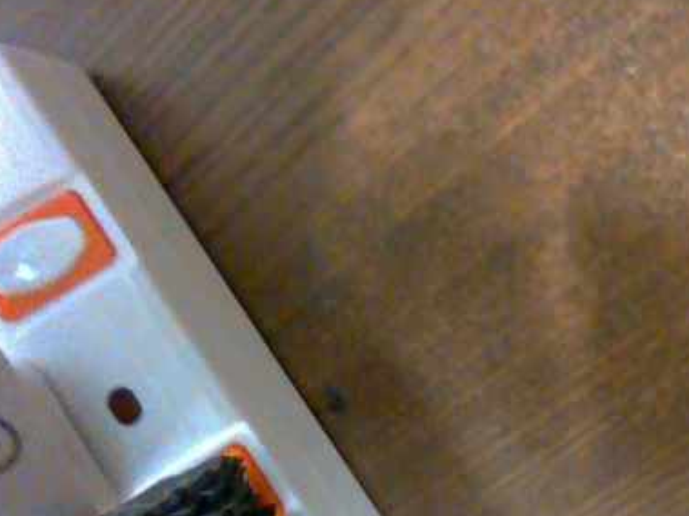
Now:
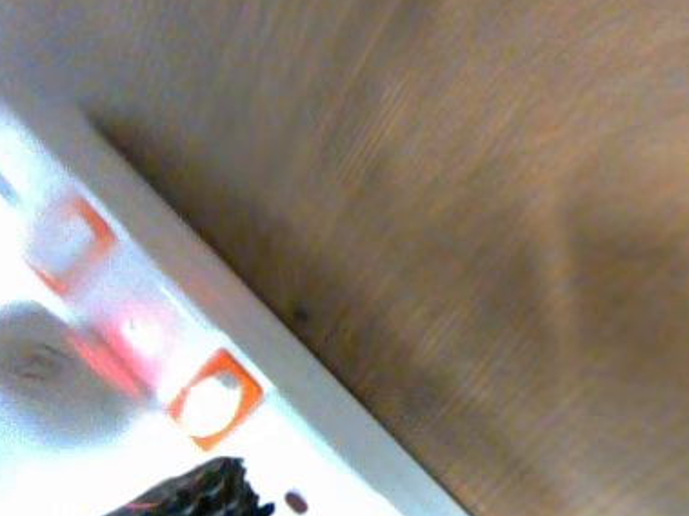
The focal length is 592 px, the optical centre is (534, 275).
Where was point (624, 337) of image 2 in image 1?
out of view
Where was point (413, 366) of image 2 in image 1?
[474, 499]
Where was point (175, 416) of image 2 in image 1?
out of view
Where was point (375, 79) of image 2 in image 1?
[522, 150]
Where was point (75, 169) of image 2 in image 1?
[78, 153]
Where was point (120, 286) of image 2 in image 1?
[111, 328]
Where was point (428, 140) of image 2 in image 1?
[572, 241]
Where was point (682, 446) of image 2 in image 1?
out of view
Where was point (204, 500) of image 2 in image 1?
on the gripper
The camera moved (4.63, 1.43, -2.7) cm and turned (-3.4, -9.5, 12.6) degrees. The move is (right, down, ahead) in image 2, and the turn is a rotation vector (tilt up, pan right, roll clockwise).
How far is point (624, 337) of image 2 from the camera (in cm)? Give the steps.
Same point in image 1: out of view, so can't triangulate
Estimated depth ≈ 12.5 cm
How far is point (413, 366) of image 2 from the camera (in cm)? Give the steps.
Same point in image 1: (474, 499)
Lens distortion: small
Corrected for the turn = (474, 499) rotated by (3.4, 9.5, -12.6) degrees = (618, 457)
Disparity in x = 618 - 413 = 205 px
Pixels from centre = 618 - 534 = 84 px
Depth = (focal length * move right - pixels from centre * move ahead) / disparity = (592 * 4.63 - 84 * (-2.7)) / 205 = (2740.96 - (-226.8)) / 205 = 2967.76 / 205 = 14.5 cm
